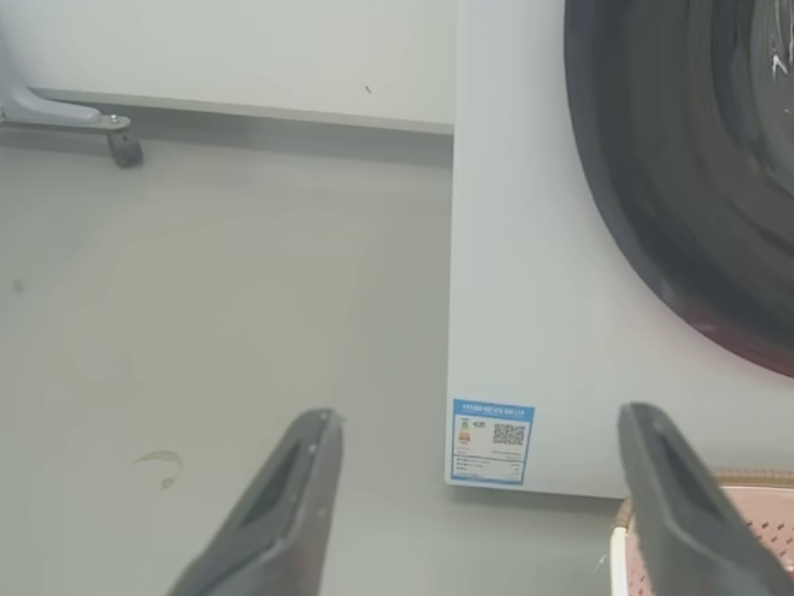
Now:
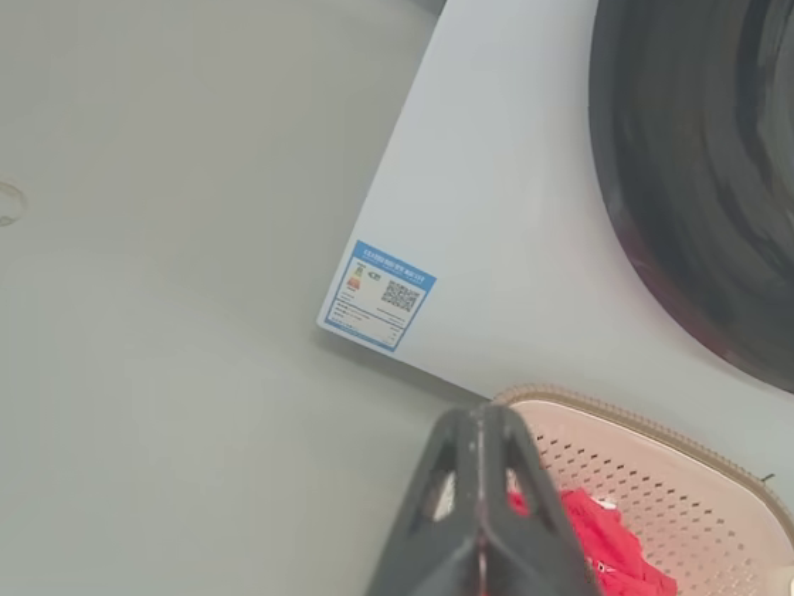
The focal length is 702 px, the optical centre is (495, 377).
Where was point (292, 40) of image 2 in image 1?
[354, 242]
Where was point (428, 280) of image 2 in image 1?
[528, 411]
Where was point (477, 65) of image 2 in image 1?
[497, 218]
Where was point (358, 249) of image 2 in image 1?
[457, 406]
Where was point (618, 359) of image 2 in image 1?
[735, 421]
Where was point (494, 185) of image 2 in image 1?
[551, 308]
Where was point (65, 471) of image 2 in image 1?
out of view
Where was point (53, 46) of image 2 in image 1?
[167, 324]
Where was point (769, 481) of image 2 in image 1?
out of view
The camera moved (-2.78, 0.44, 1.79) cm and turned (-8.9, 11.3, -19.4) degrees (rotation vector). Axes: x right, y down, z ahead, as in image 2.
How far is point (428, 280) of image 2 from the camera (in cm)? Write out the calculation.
Match in image 1: (528, 411)
Lens distortion: small
Corrected for the turn = (528, 411) rotated by (8.9, -11.3, 19.4) degrees = (396, 289)
Shift in x = 396 - 428 = -32 px
Pixels from centre = 396 - 495 = -99 px
Depth = (focal length * move right - pixels from centre * move ahead) / shift = (702 * (-2.78) - (-99) * 1.79) / (-32) = (-1951.56 - (-177.21)) / (-32) = -1774.35 / (-32) = 55.4 cm
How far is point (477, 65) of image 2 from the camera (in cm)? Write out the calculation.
Match in image 1: (497, 218)
Lens distortion: small
Corrected for the turn = (497, 218) rotated by (8.9, -11.3, 19.4) degrees = (432, 84)
Shift in x = 432 - 477 = -45 px
Pixels from centre = 432 - 495 = -63 px
Depth = (focal length * move right - pixels from centre * move ahead) / shift = (702 * (-2.78) - (-63) * 1.79) / (-45) = (-1951.56 - (-112.77)) / (-45) = -1838.79 / (-45) = 40.9 cm
